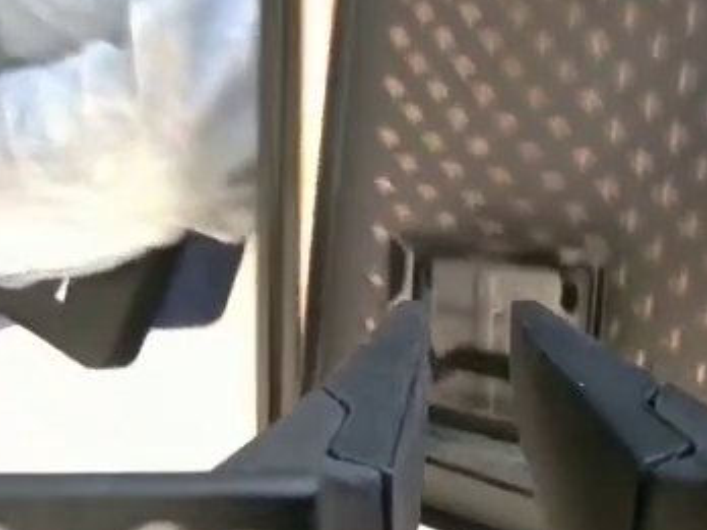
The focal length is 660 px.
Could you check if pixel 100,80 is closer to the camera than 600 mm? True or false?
true
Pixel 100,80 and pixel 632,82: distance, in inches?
13.0 in
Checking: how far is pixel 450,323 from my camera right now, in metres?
0.208 m
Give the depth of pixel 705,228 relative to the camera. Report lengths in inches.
6.5 in
